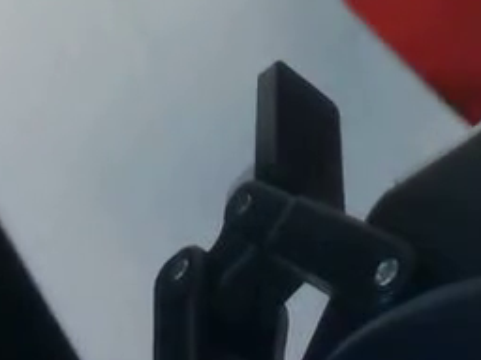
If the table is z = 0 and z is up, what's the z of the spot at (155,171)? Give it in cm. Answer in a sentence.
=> The spot at (155,171) is 0.0 cm above the table.
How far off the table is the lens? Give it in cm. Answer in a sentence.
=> The camera is 30.0 cm above the table.
